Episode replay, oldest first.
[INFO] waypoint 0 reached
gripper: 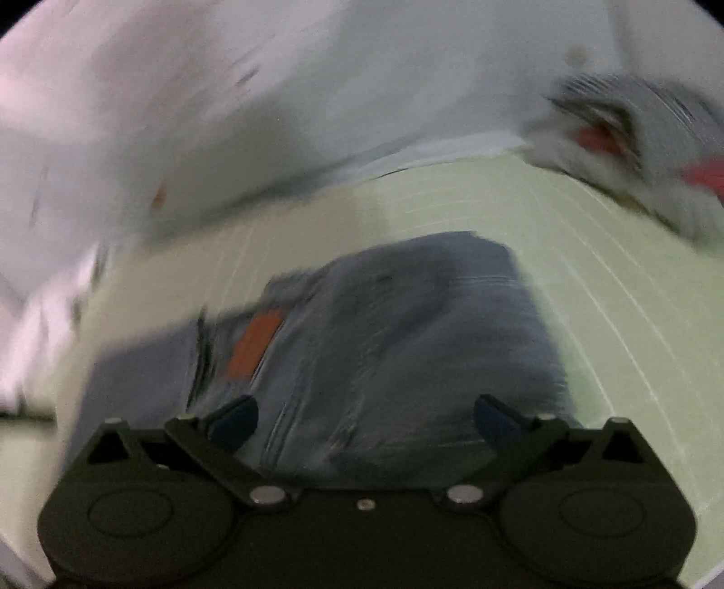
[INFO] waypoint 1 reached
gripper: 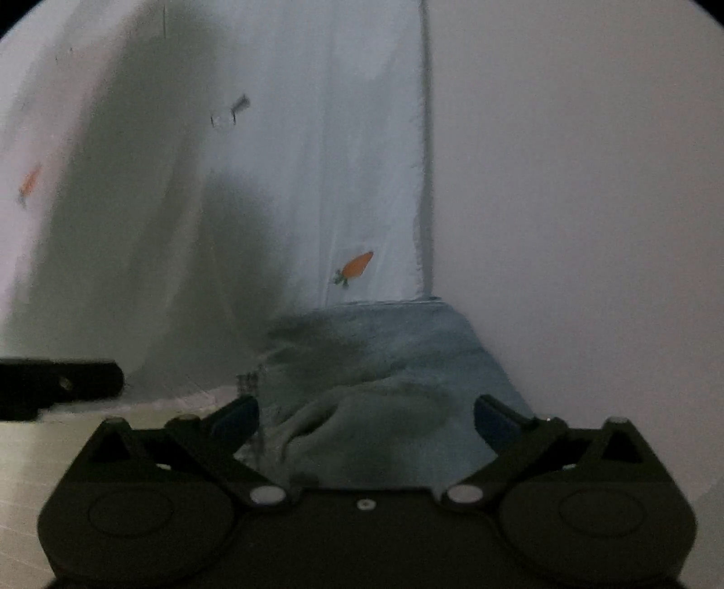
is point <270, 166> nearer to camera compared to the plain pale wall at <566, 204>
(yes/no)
No.

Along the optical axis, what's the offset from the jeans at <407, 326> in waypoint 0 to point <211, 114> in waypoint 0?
~8.1 inches.

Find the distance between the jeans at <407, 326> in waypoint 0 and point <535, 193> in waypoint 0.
~11.9 inches.

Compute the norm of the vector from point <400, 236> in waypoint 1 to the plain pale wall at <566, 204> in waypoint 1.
~9.8 inches.

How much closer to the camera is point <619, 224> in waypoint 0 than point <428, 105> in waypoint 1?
2.6 inches.

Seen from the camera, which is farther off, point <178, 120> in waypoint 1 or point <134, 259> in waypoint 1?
Point <134, 259> in waypoint 1.

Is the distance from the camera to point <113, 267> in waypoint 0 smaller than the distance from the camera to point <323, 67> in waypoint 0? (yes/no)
No.

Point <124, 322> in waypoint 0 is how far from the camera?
~17.8 inches.

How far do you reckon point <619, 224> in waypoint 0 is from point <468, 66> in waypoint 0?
~14.0 inches.

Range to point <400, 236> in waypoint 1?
~17.7 inches.

